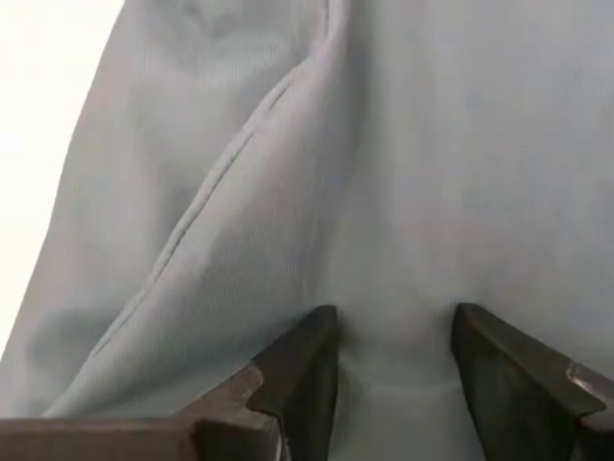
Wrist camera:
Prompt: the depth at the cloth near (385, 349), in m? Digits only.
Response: 0.107

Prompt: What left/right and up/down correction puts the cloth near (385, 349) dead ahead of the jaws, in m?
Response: left by 0.003, down by 0.003

